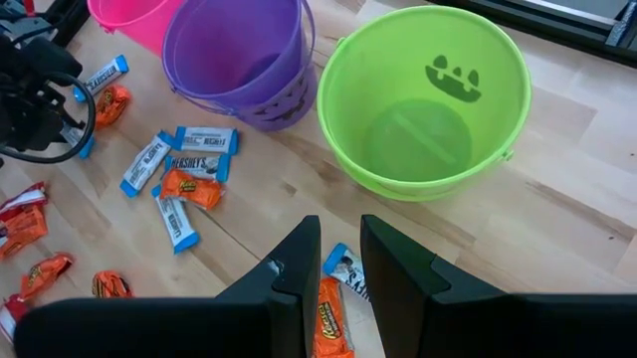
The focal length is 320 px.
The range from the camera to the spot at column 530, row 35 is 33.5 centimetres.
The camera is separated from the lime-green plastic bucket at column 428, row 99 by 33.9 centimetres.
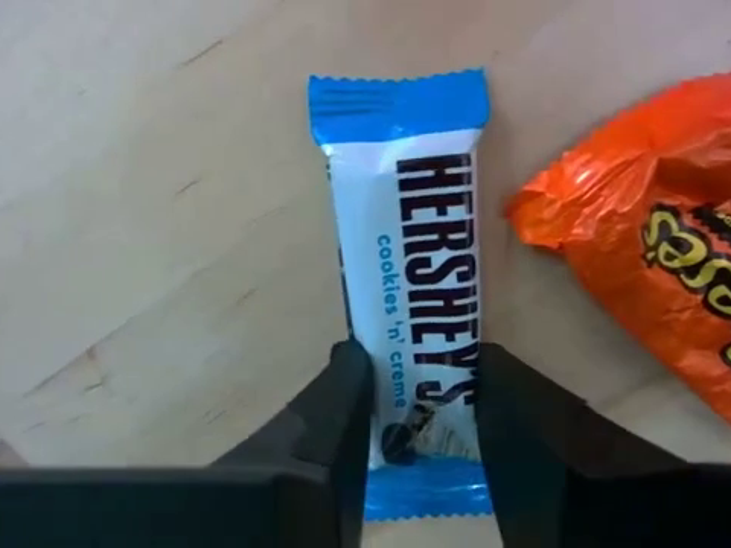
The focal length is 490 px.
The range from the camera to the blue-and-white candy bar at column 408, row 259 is 8.9 centimetres.
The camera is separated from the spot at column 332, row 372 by 8.9 centimetres.
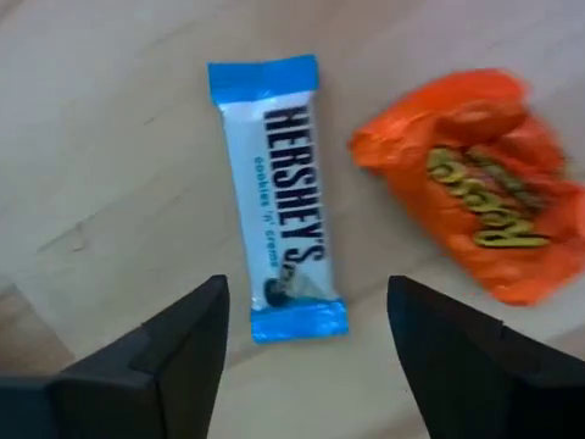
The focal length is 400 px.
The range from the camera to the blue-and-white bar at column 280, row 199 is 12.8 centimetres.
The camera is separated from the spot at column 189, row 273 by 14.3 centimetres.
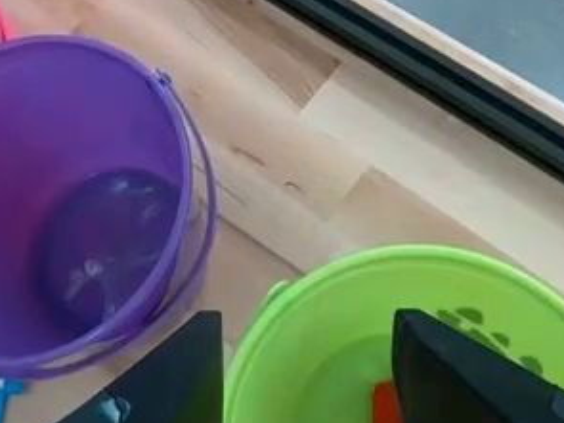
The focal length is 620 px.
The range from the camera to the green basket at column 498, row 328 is 26.3 centimetres.
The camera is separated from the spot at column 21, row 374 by 23.8 centimetres.
